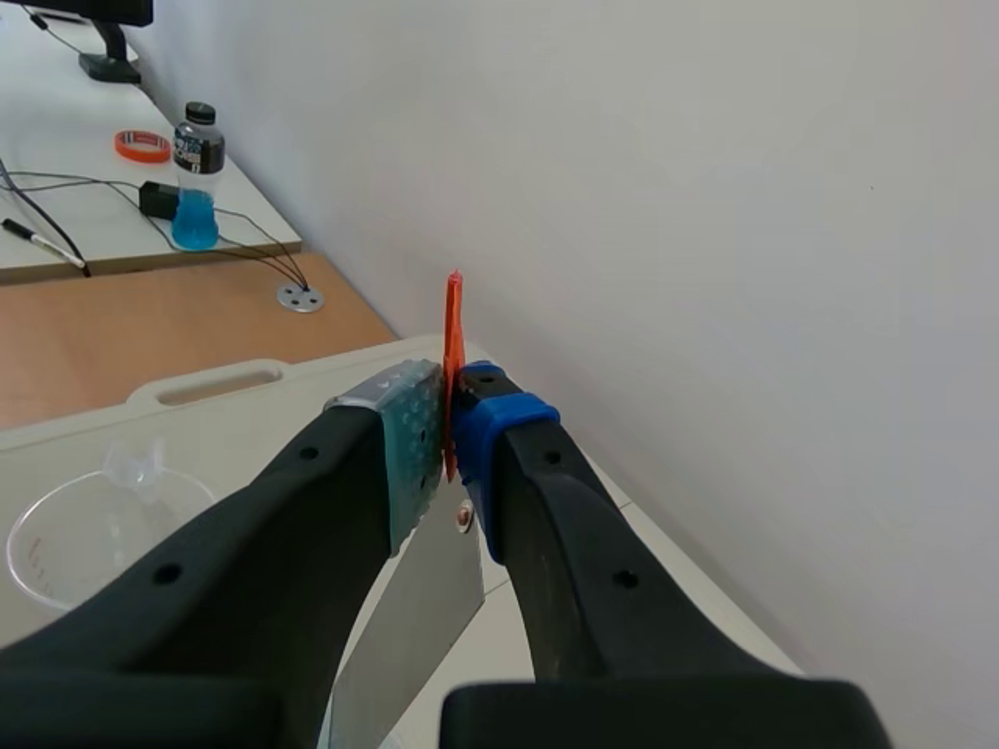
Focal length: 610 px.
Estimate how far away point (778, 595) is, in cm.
63.3
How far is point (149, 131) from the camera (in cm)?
119.1
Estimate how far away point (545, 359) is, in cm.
79.1
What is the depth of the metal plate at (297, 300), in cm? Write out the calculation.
Real size ≈ 7.5 cm
Edges: (276, 294), (324, 304)
Size in the image = √((324 - 276)² + (304 - 294)²) = 49 px
Distance = focal length · real size / size in the image = 610 · 7.5 / 49 = 93.4 cm
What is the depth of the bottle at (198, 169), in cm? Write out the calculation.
Real size ≈ 22.6 cm
Edges: (197, 250), (199, 103)
Size in the image = √((199 - 197)² + (250 - 103)²) = 147 px
Distance = focal length · real size / size in the image = 610 · 22.6 / 147 = 93.8 cm
